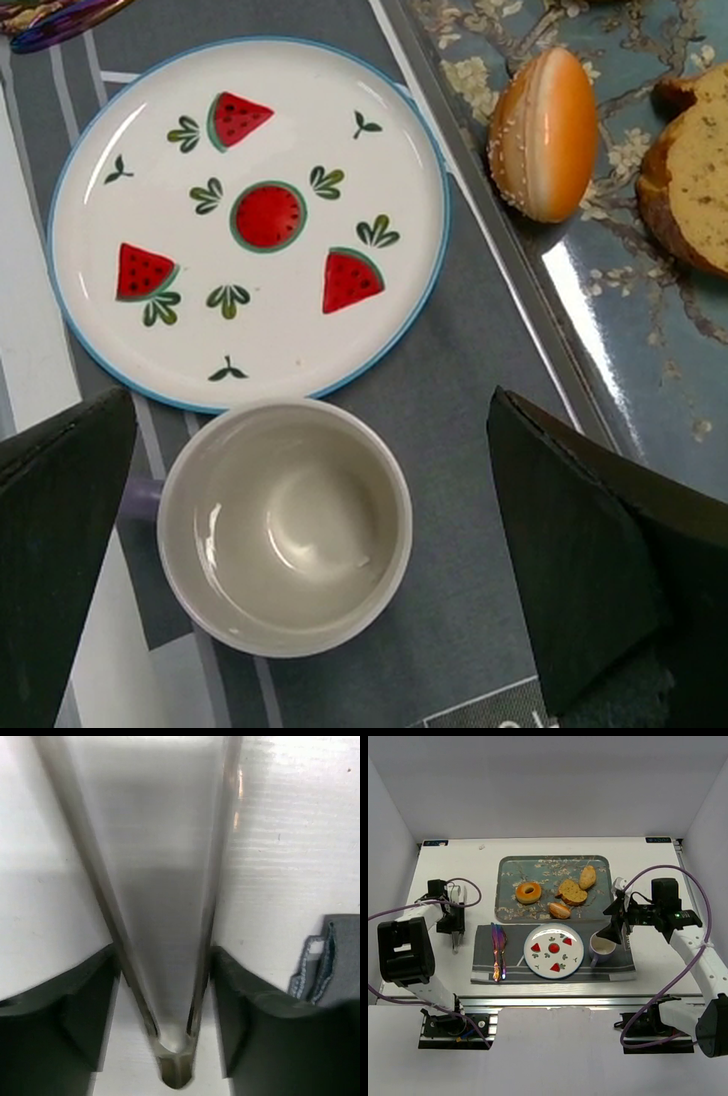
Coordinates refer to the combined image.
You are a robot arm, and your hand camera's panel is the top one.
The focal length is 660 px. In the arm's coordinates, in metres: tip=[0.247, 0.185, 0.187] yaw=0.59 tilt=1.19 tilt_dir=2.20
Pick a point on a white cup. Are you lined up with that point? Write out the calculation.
White cup: pixel (284, 528)
Spot straight below the gripper: (346, 464)
Gap right in the image: about -0.030 m
Gap up in the image: about -0.023 m
Image right, in the arm's axes = (cos(yaw), sin(yaw)) = (cos(0.59), sin(0.59)) = (0.831, 0.556)
Image up, in the arm's axes = (-sin(yaw), cos(yaw)) = (-0.556, 0.831)
Move = gap right * image right + gap up * image up = -0.030 * (0.831, 0.556) + (-0.023) * (-0.556, 0.831) = (-0.012, -0.036) m
New position = tip + move = (0.247, 0.185) + (-0.012, -0.036) = (0.235, 0.149) m
Distance to move = sqrt((-0.012)^2 + (-0.036)^2) = 0.038 m
Lined up (within 0.02 m)? 0.038 >= 0.02, so no
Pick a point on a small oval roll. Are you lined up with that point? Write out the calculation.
Small oval roll: pixel (544, 136)
Spot straight below the gripper: (346, 464)
Gap right in the image: about 0.088 m
Gap up in the image: about 0.142 m
Image right, in the arm's axes = (cos(yaw), sin(yaw)) = (cos(0.59), sin(0.59)) = (0.831, 0.556)
Image up, in the arm's axes = (-sin(yaw), cos(yaw)) = (-0.556, 0.831)
Move = gap right * image right + gap up * image up = 0.088 * (0.831, 0.556) + 0.142 * (-0.556, 0.831) = (-0.006, 0.167) m
New position = tip + move = (0.247, 0.185) + (-0.006, 0.167) = (0.241, 0.352) m
Distance to move = sqrt((-0.006)^2 + 0.167^2) = 0.167 m
Lined up (within 0.02 m)? 0.167 >= 0.02, so no
